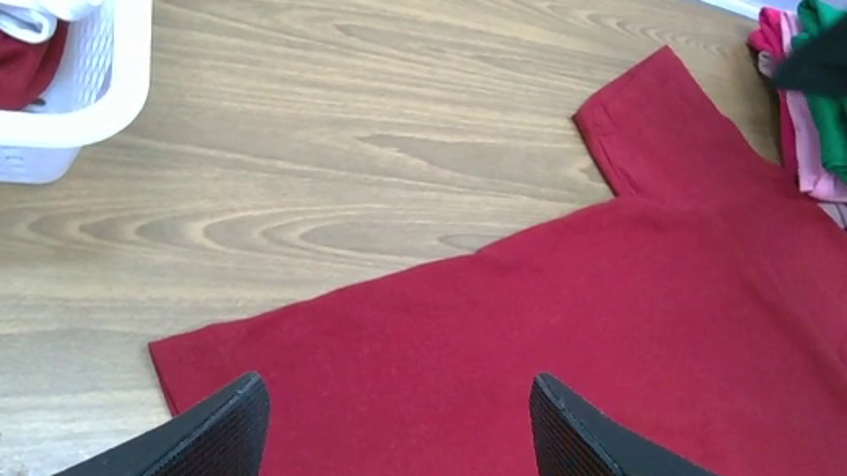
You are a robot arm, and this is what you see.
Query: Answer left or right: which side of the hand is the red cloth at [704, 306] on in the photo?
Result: right
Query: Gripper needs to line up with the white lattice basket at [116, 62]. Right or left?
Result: left
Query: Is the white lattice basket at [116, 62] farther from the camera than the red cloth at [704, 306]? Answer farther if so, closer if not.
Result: closer
